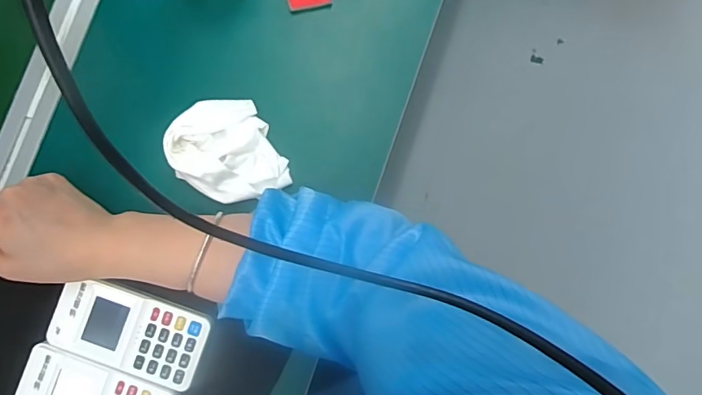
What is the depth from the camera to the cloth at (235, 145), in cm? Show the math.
Edges: (166, 160), (288, 160)
Actual size across the view ≈ 10.5 cm
Size in pixels = 288 − 166 = 122 px
Focal length ≈ 470 px
Depth = focal length × actual size / size in pixels = 470 × 10.5 / 122 = 40.5 cm
